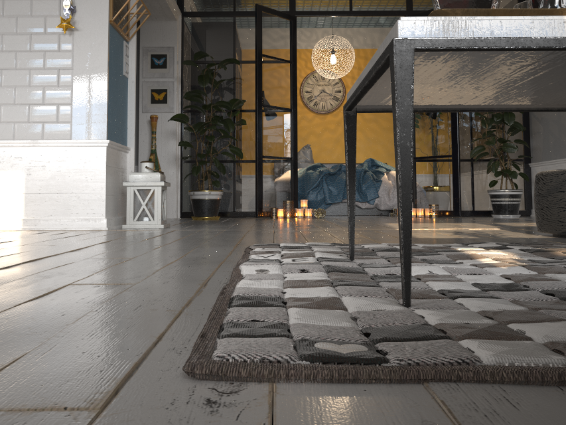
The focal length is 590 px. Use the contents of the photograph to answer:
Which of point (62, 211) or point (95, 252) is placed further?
point (62, 211)

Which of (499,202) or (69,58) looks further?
(499,202)

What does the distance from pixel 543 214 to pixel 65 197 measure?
2901 mm

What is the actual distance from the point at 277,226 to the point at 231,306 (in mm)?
3307

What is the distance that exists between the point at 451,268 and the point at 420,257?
0.29m

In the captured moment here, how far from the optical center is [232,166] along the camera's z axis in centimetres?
667

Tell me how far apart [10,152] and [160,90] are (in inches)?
111

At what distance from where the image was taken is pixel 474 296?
3.60 feet

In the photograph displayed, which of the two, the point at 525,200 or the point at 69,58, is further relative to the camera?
the point at 525,200

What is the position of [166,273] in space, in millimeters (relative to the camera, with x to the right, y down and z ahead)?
(-303, 157, 1548)

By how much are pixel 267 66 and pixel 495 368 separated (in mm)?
5948

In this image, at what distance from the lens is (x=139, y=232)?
3.65m

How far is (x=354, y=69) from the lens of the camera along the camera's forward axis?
30.6 ft

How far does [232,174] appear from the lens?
6.67 metres

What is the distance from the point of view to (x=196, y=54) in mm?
6222

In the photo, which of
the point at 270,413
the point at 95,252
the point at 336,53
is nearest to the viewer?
the point at 270,413

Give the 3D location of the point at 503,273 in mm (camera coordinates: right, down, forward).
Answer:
(518, 143, 1411)

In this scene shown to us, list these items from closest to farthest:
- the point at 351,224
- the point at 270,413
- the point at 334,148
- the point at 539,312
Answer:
1. the point at 270,413
2. the point at 539,312
3. the point at 351,224
4. the point at 334,148

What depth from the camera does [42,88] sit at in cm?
383

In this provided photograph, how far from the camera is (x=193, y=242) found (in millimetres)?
2717

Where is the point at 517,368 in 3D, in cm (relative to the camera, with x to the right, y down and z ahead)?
(25, 17, 65)

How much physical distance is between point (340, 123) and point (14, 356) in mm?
8816

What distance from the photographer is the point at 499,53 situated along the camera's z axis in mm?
1055
